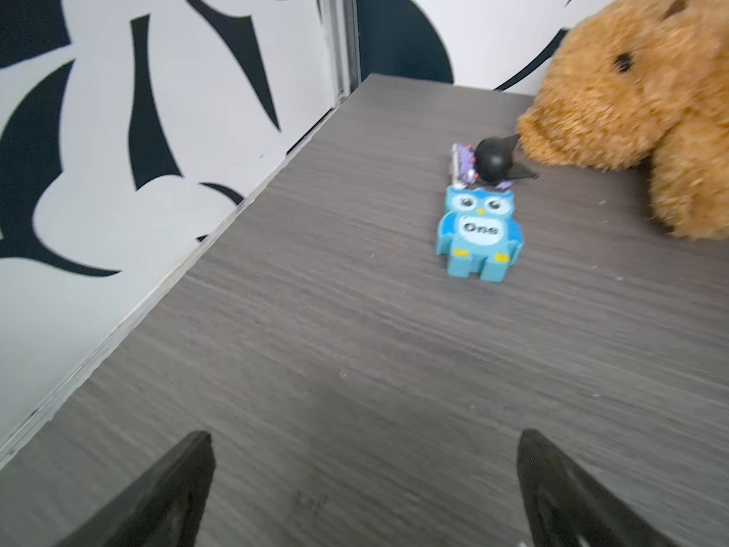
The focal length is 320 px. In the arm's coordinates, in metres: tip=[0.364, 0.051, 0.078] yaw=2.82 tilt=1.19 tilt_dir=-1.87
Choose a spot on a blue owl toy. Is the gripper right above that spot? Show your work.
Blue owl toy: pixel (478, 234)
Going straight down, the gripper lands at: (365, 492)
Gap right in the picture ≈ 0.080 m
Gap up in the picture ≈ 0.135 m
Picture right, in the arm's axes = (cos(yaw), sin(yaw)) = (cos(2.82), sin(2.82)) = (-0.949, 0.316)
Picture up, in the arm's axes = (-sin(yaw), cos(yaw)) = (-0.316, -0.949)
Move = gap right × picture right + gap up × picture up = 0.080 × (-0.949, 0.316) + 0.135 × (-0.316, -0.949) = (-0.119, -0.103) m
Goal = tip + move = (0.364, 0.051) + (-0.119, -0.103) = (0.245, -0.052) m
Length of the move = √((-0.119)² + (-0.103)²) = 0.157 m
Lined up (within 0.02 m)? 0.157 ≥ 0.02, so no
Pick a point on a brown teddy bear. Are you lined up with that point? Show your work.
Brown teddy bear: pixel (679, 112)
Going straight down, the gripper lands at: (365, 492)
Gap right in the picture ≈ 0.226 m
Gap up in the picture ≈ 0.199 m
Picture right, in the arm's axes = (cos(yaw), sin(yaw)) = (cos(2.82), sin(2.82)) = (-0.949, 0.316)
Picture up, in the arm's axes = (-sin(yaw), cos(yaw)) = (-0.316, -0.949)
Move = gap right × picture right + gap up × picture up = 0.226 × (-0.949, 0.316) + 0.199 × (-0.316, -0.949) = (-0.277, -0.117) m
Goal = tip + move = (0.364, 0.051) + (-0.277, -0.117) = (0.087, -0.066) m
Length of the move = √((-0.277)² + (-0.117)²) = 0.301 m
Lined up (within 0.02 m)? 0.301 ≥ 0.02, so no
